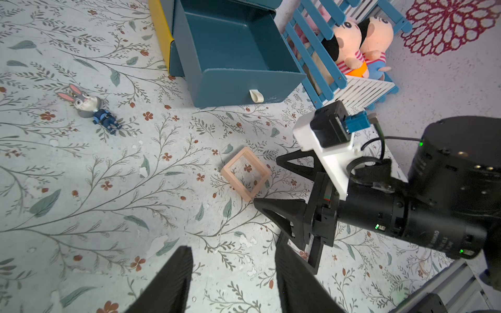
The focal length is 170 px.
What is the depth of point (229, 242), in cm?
26.2
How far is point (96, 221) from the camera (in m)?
0.21
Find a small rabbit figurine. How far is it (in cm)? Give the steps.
Position in the image: (87, 103)
Opposite edges: (84, 117), (97, 97)
Size in pixels = √((97 − 84)² + (117 − 97)²) = 24 px
Physical size ≈ 3.2 cm
Distance = focal length × physical size / size in pixels = 170 × 3.2 / 24 = 22.7 cm
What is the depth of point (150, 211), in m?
0.24
